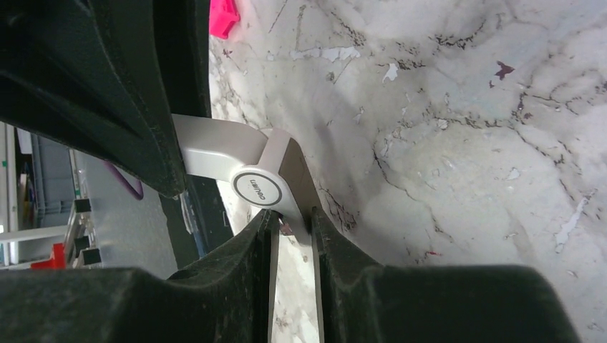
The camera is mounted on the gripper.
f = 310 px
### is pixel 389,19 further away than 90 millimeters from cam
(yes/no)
yes

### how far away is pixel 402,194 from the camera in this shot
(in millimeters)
145 millimeters or so.

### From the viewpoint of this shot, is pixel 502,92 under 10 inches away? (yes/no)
yes

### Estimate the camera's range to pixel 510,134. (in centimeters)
I'd say 11.3 centimeters.

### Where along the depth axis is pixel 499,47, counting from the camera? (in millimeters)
The camera is 114 millimeters from pixel 499,47.

